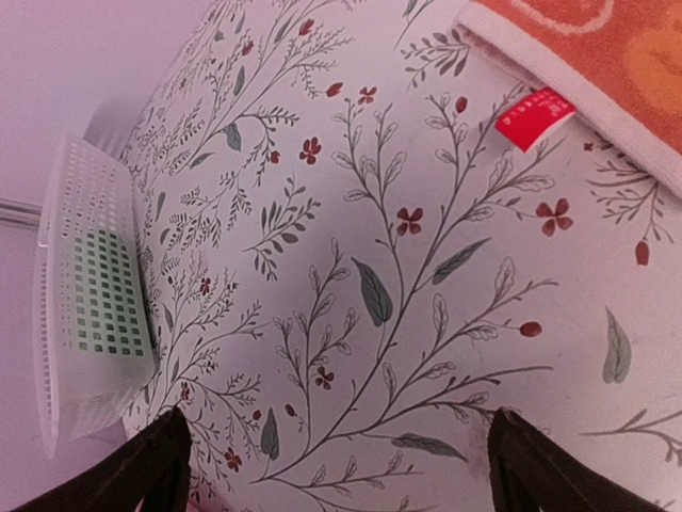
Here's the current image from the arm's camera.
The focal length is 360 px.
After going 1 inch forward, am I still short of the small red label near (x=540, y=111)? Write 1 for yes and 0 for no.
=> 1
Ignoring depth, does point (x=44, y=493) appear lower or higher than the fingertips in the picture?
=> Point (x=44, y=493) is lower in the picture.
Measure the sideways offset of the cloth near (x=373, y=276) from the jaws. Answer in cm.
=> Something like 1.5 centimetres right.
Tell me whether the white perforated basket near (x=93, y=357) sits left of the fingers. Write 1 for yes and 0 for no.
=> 1
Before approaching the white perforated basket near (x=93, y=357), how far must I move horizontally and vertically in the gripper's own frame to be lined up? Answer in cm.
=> The gripper should go 19.2 centimetres left and 8.8 centimetres down.
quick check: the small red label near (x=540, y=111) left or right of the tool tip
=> Easy: right.
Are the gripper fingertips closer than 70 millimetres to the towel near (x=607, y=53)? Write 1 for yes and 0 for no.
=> 0
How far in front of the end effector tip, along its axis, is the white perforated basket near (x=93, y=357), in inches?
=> It's 4.4 inches.
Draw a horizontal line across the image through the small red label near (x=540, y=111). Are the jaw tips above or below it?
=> In the image, the jaw tips are below the small red label near (x=540, y=111).
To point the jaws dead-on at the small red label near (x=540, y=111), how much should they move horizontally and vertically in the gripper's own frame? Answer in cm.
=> To line the gripper up with the small red label near (x=540, y=111) in its own frame, it should move 6.9 centimetres right and 8.5 centimetres up.
